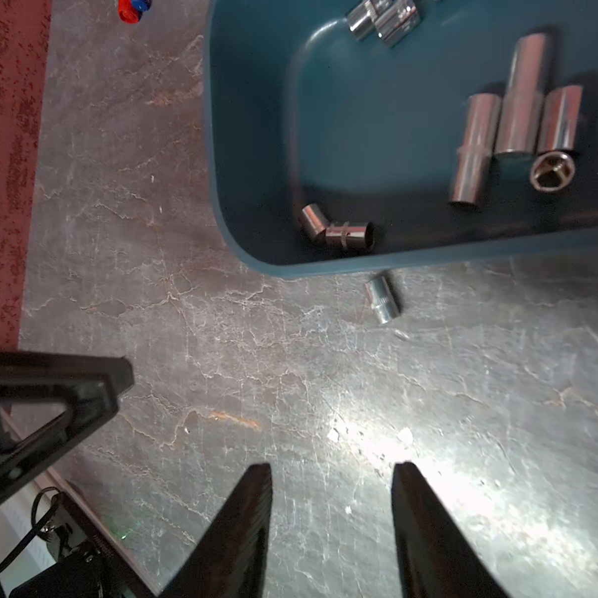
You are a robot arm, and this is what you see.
Operator: what sideways move puts the gripper in line with the longer socket located at (533,48), in centimeters? Use a full sentence.
Robot: The lateral shift required before the jaws line up with the longer socket located at (533,48) is 9.0 centimeters right.
Operator: Looking down the gripper's axis, how far ahead of the tips is the longer socket located at (533,48), in centimeters? Use a full sentence.
Robot: Looking down the gripper's axis, the fingertips are behind the longer socket located at (533,48) by 11.5 centimeters.
Operator: How far do you have to raise or lower the gripper, in its own frame, to point straight at the longer socket located at (533,48), in centimeters? Use a full sentence.
Robot: In the gripper frame, the longer socket located at (533,48)'s up/down displacement from the approach line is 11.2 centimeters up.
